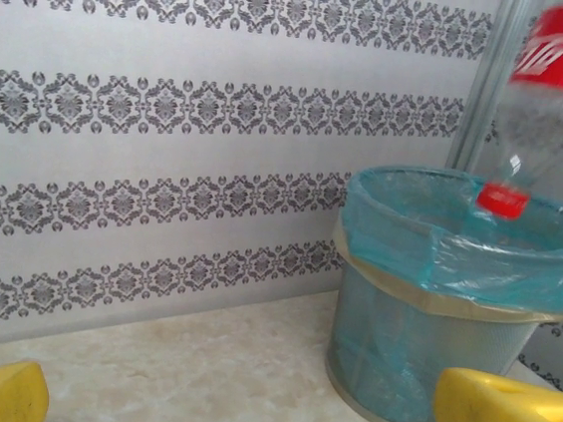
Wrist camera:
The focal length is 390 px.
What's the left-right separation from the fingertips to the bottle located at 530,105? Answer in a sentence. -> Compared with the fingertips, the bottle located at 530,105 sits off to the side by 18.9 cm right.
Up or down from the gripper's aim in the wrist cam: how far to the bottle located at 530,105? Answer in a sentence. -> According to the wrist camera, the bottle located at 530,105 sits relative to the claw's center line at 4.1 cm up.
